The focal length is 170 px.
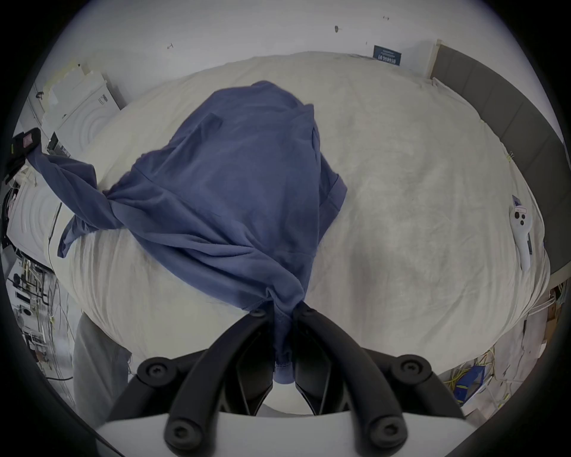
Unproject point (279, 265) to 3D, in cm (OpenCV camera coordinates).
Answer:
(-0.4, 2.6, 11.8)

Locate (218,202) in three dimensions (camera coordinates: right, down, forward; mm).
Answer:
(-64, -25, 151)

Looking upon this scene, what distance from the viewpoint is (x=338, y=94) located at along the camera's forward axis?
10.21 inches

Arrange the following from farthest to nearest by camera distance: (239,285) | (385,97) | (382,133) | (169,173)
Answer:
1. (385,97)
2. (382,133)
3. (169,173)
4. (239,285)

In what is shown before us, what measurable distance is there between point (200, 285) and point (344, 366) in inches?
4.96

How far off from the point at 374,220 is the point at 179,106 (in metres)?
0.507

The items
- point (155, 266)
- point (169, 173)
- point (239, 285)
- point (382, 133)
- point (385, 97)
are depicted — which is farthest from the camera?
point (385, 97)

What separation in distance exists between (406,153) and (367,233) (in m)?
0.152

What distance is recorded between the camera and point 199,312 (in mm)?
129

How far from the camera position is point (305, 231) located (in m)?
0.136

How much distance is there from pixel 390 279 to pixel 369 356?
0.098m

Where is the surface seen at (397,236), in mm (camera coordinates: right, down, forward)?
(110, 7, 143)

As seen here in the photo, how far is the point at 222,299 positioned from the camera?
0.412 ft

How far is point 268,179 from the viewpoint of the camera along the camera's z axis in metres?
0.160

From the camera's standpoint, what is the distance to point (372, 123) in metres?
0.214

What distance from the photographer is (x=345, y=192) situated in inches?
6.31

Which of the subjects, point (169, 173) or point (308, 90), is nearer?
point (169, 173)

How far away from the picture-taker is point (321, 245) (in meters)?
0.147

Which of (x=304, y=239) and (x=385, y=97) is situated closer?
(x=304, y=239)

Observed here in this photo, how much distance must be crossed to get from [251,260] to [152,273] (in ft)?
0.417

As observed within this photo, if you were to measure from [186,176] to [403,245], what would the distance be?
24.4 centimetres

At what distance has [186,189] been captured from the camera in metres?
0.161

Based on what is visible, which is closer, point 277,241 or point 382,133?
point 277,241
